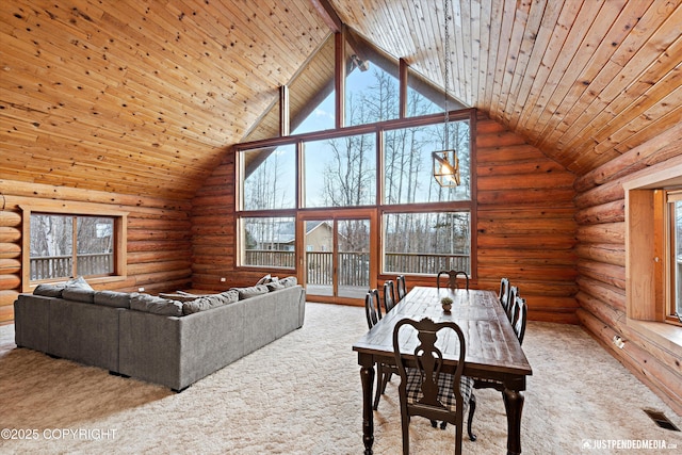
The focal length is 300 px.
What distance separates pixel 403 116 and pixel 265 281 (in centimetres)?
420

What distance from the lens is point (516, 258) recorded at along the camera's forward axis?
5242mm

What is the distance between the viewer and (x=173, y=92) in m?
5.16

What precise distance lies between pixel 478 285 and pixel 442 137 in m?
2.86

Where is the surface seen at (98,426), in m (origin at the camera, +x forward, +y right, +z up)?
(2.35, -1.88, -1.54)

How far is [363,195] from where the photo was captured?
6531 mm

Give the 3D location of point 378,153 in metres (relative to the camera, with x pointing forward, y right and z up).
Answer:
(6.33, 0.79, 1.54)

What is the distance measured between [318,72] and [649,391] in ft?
24.4

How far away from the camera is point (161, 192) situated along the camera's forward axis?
24.6 feet

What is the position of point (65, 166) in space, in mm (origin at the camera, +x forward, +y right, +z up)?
(5461, -4972, 1096)

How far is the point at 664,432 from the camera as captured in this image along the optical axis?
7.38ft

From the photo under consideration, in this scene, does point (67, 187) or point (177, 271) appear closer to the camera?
point (67, 187)

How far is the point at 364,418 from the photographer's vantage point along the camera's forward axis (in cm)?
205

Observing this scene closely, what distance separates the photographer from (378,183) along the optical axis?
6.30 meters

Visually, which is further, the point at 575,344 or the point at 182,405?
the point at 575,344

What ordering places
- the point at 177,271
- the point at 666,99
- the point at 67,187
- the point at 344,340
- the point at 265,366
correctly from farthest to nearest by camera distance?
the point at 177,271
the point at 67,187
the point at 344,340
the point at 265,366
the point at 666,99

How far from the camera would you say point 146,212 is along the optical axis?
738 cm

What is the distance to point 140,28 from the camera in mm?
4066

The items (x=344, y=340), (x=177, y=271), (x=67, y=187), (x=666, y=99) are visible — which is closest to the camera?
(x=666, y=99)

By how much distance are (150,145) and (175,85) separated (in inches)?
59.9

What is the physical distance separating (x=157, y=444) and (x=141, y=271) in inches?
245

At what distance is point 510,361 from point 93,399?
3.47m

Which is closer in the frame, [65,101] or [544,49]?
[544,49]
